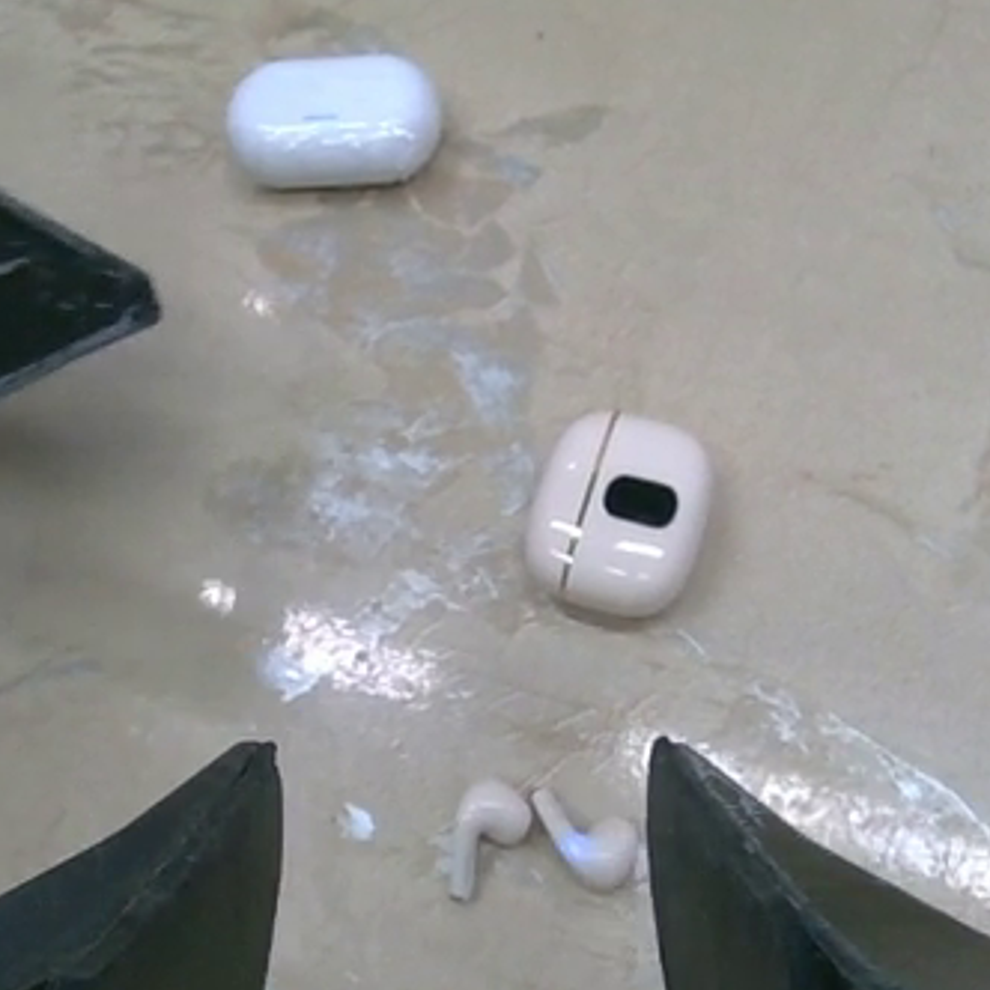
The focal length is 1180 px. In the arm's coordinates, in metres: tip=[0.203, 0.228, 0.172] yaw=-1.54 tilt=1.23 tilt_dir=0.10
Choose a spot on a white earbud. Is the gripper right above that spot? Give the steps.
White earbud: at (603, 851)
Where the gripper would land: (579, 908)
Gap right in the picture ≈ 0.007 m
Gap up in the picture ≈ 0.012 m
Picture right, in the arm's axes = (cos(yaw), sin(yaw)) = (cos(-1.54), sin(-1.54)) = (0.031, -1.000)
Picture up, in the arm's axes = (-sin(yaw), cos(yaw)) = (1.000, 0.031)
Move = gap right × picture right + gap up × picture up = 0.007 × (0.031, -1.000) + 0.012 × (1.000, 0.031) = (0.012, -0.007) m
New position = tip + move = (0.203, 0.228) + (0.012, -0.007) = (0.215, 0.221) m
Length of the move = √(0.012² + (-0.007)²) = 0.014 m
Lined up (within 0.02 m)? 0.014 < 0.02, so yes
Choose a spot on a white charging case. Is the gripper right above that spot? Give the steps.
White charging case: at (344, 120)
Where the gripper would land: (579, 908)
Gap right in the picture ≈ -0.059 m
Gap up in the picture ≈ 0.225 m
Picture right, in the arm's axes = (cos(yaw), sin(yaw)) = (cos(-1.54), sin(-1.54)) = (0.031, -1.000)
Picture up, in the arm's axes = (-sin(yaw), cos(yaw)) = (1.000, 0.031)
Move = gap right × picture right + gap up × picture up = -0.059 × (0.031, -1.000) + 0.225 × (1.000, 0.031) = (0.223, 0.066) m
New position = tip + move = (0.203, 0.228) + (0.223, 0.066) = (0.426, 0.294) m
Length of the move = √(0.223² + 0.066²) = 0.233 m
Lined up (within 0.02 m)? 0.233 ≥ 0.02, so no
